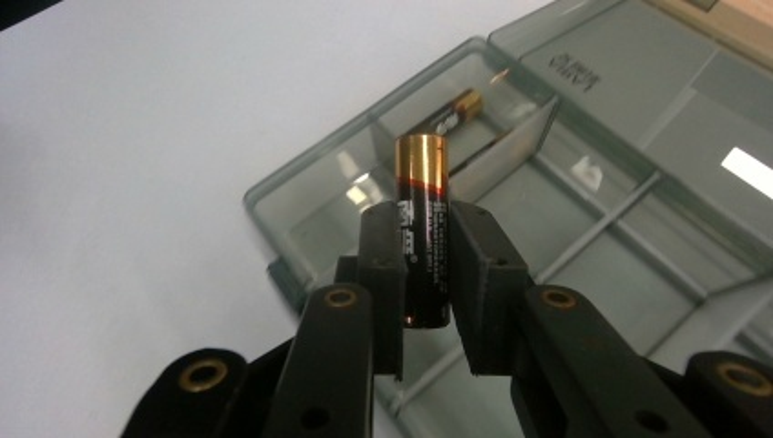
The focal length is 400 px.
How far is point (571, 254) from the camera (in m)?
0.170
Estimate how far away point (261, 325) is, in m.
0.179
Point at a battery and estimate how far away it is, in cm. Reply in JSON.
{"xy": [420, 148], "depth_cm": 9.1}
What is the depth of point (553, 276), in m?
0.172
